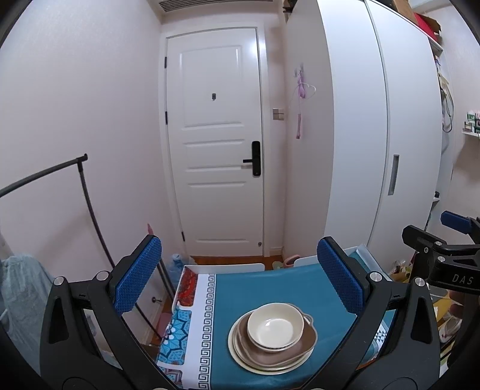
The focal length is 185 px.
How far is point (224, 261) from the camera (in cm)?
180.3
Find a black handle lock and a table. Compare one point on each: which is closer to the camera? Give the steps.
Black handle lock: pixel (255, 159), depth ≈ 152.2 cm
Table: pixel (240, 288), depth ≈ 56.1 cm
Compare the depths: 56.1 < 152.2
Answer: table
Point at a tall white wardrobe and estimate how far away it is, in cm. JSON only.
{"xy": [360, 120], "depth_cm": 60.7}
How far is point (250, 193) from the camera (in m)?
1.636
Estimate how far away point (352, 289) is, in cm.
6.6
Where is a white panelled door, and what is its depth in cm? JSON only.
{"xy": [214, 144], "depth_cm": 150.7}
